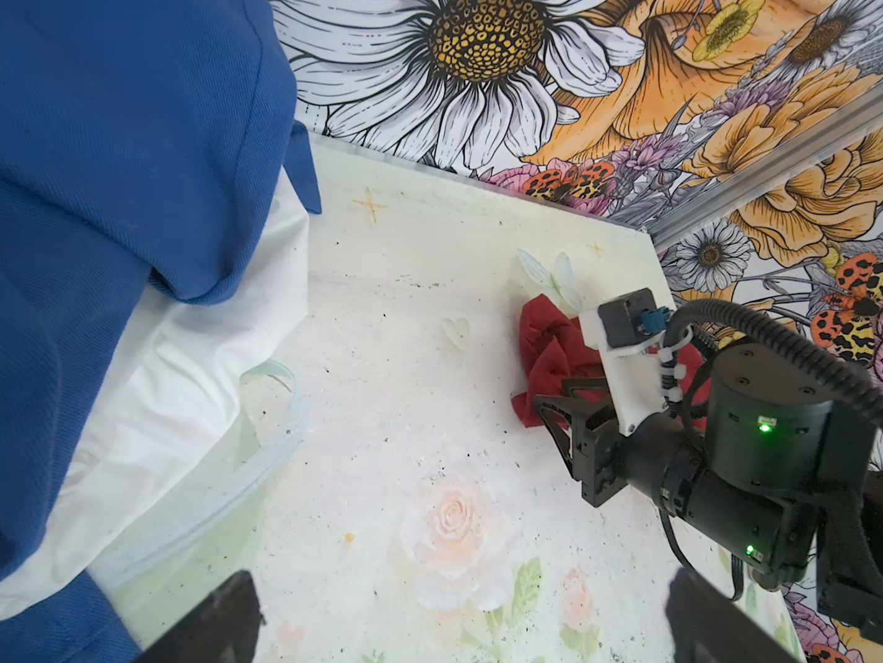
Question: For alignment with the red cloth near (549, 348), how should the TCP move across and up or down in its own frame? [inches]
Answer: 3.6 in to the right and 3.9 in down

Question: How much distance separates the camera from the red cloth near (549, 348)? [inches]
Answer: 17.1 in

